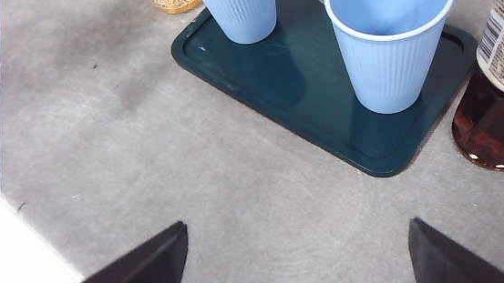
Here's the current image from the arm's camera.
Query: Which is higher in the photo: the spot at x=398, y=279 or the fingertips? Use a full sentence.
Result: In the photo, the fingertips appear higher than the spot at x=398, y=279.
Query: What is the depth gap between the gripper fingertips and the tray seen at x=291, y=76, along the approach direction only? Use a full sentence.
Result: The along-axis distance from the fingertips to the tray seen at x=291, y=76 works out to 0.276 m.
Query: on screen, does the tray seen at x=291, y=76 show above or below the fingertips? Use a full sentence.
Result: The tray seen at x=291, y=76 appears above the fingertips in the image.
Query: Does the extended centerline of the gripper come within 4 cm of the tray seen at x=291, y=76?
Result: yes
